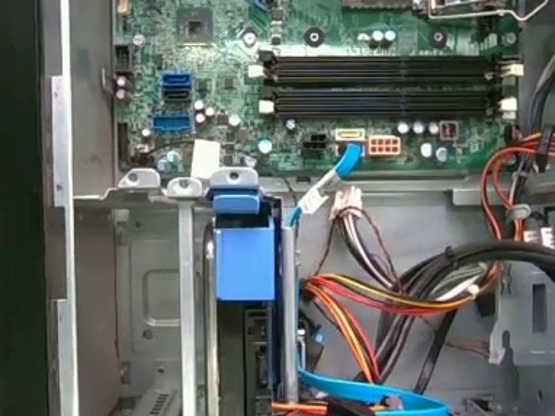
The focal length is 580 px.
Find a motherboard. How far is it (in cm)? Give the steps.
Location: (279, 38)
Edges: (115, 29), (517, 29)
Span in pixels = 517 - 115 = 402 px
Actual span ≈ 24.3 cm
Distance from the camera = focal length × actual span / span in pixels = 580 × 24.3 / 402 = 35.1 cm
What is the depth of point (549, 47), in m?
0.36
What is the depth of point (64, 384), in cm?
19.7
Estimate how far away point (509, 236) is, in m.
0.33
